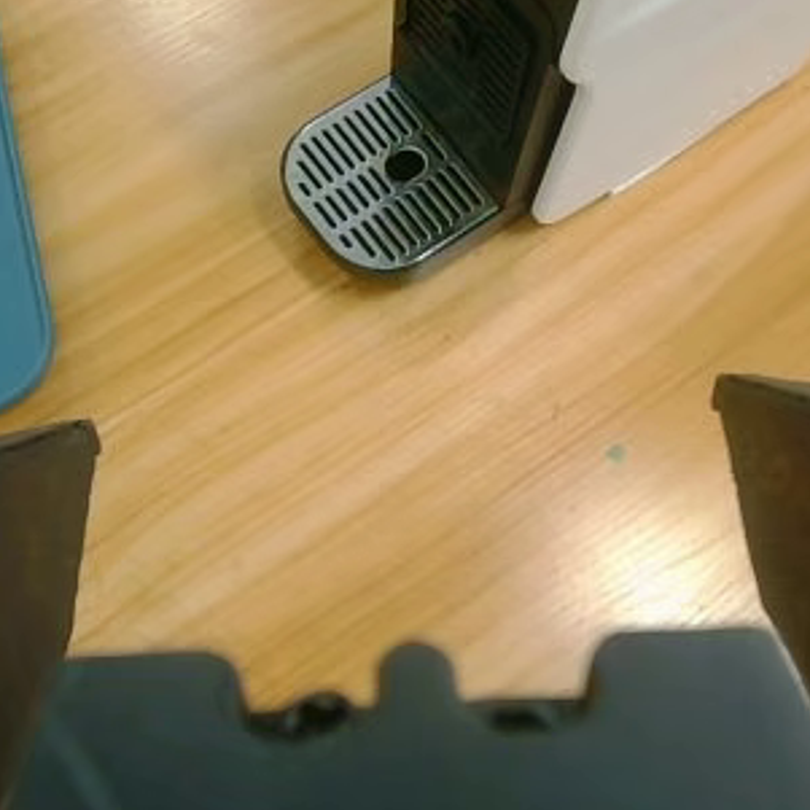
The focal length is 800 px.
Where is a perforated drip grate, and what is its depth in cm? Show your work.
Location: (375, 181)
Edge pixels: (323, 114), (433, 254)
Size in pixels = sqrt((433 - 323)^2 + (254 - 114)^2) = 178 px
Real size: about 8.2 cm
Distance from the camera = focal length * real size / size in pixels = 800 * 8.2 / 178 = 36.9 cm
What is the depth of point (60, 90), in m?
0.381
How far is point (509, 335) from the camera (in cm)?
36.8
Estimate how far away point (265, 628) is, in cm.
32.9
